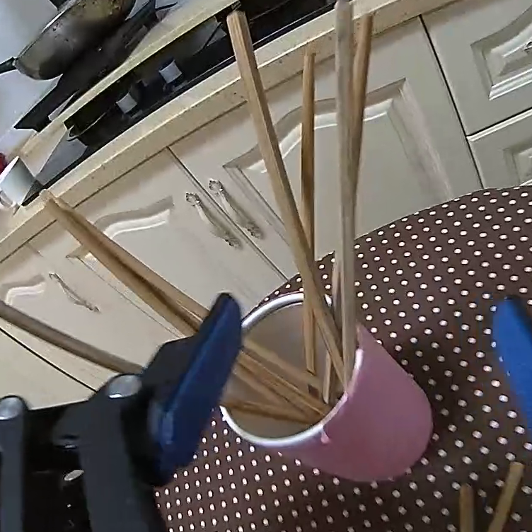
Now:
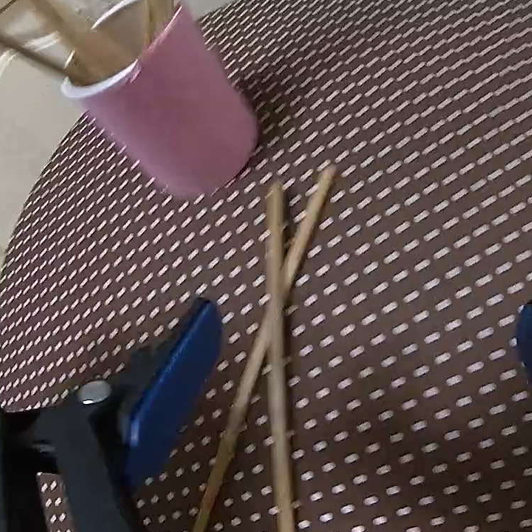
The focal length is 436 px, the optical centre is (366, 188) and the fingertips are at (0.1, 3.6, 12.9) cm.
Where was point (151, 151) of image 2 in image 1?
[331, 467]
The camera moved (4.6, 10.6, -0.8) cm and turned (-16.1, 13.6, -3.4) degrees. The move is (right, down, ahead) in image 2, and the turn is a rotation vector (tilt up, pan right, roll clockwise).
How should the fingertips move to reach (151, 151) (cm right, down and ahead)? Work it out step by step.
Match in image 1: (331, 467)
Lens distortion: too large to triangulate
Depth by eye ~ 22.0 cm
Right of the camera ~ -12.0 cm
Down from the camera ~ -2.1 cm
From the fingertips = (right, down, depth) - fingertips = (-12.0, -2.1, 22.0) - (0.1, 3.6, 12.9) = (-12.1, -5.7, 9.1) cm
Would closing now pinch that exact spot? no
